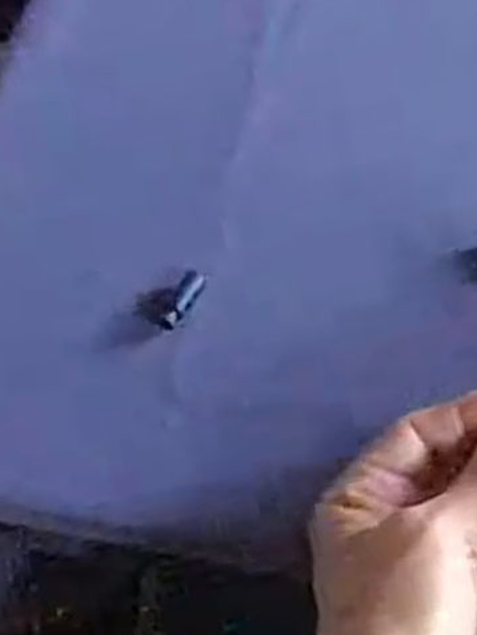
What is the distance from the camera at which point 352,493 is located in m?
0.321

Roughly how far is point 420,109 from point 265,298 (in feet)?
0.369

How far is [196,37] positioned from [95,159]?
0.084 m

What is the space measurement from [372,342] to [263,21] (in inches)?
6.79

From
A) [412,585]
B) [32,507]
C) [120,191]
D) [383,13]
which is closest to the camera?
[412,585]

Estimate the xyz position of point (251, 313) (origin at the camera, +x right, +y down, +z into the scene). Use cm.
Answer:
(0.5, -0.1, 42.7)

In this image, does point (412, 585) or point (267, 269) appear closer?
point (412, 585)

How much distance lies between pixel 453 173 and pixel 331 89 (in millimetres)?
69

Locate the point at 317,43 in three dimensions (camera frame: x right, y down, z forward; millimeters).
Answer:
(36, -123, 492)

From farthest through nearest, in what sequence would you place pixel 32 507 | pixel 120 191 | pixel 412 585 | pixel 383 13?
pixel 383 13
pixel 120 191
pixel 32 507
pixel 412 585

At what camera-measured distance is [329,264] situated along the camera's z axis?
1.427 feet

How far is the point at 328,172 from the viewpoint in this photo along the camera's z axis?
0.452 metres

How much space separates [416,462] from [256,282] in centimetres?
12.9

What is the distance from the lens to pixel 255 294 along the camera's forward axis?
1.411 ft

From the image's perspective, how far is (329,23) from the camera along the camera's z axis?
499mm

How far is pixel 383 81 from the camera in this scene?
47.6cm

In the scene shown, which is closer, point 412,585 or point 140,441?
point 412,585

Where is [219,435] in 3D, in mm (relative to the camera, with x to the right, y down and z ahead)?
(-7, 45, 406)

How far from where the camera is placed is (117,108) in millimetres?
475

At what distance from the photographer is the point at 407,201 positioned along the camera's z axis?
0.441 meters

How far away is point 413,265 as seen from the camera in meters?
0.429

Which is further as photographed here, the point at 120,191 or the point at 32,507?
the point at 120,191
